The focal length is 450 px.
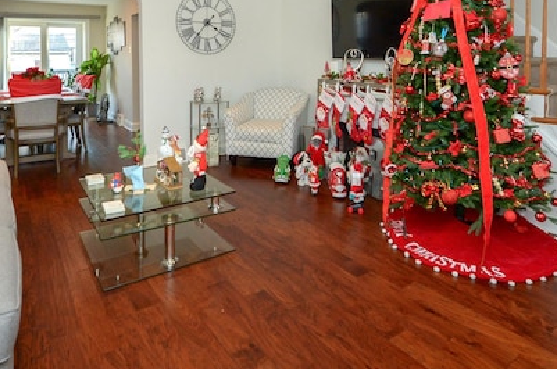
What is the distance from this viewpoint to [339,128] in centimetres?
448

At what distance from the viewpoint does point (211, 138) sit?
17.3 feet

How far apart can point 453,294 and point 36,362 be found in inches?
76.7

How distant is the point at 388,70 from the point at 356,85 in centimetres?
39

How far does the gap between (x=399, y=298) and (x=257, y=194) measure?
1996mm

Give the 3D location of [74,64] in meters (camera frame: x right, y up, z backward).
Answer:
(-4.31, 2.55, -9.36)

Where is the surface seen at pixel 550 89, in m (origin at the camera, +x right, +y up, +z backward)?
(1.94, 0.68, -3.21)

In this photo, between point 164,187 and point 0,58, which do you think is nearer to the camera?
point 164,187

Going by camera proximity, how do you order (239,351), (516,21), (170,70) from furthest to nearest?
(170,70) > (516,21) > (239,351)

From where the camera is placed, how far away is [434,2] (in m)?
2.75

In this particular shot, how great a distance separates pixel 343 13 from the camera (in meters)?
4.67

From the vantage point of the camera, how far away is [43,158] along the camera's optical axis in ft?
16.6

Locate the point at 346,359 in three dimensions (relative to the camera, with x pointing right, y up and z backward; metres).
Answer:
(0.27, -0.70, -1.88)

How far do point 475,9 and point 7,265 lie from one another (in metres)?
2.73

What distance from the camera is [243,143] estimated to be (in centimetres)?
500

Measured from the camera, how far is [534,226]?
10.7 feet

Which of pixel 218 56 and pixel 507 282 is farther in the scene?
pixel 218 56

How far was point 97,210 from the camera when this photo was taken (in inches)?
97.7

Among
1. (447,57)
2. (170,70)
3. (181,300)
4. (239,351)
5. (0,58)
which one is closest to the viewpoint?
(239,351)

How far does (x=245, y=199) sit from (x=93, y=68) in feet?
17.7

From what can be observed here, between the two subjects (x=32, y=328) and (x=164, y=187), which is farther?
(x=164, y=187)

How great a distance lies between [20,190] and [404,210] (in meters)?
3.40

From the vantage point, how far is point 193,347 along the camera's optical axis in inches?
77.1
